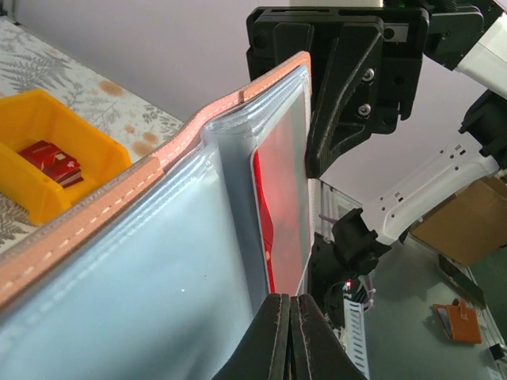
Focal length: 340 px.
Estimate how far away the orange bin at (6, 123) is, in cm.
42.8
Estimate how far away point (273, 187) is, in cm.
10.5
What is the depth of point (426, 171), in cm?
49.5
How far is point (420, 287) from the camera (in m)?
0.792
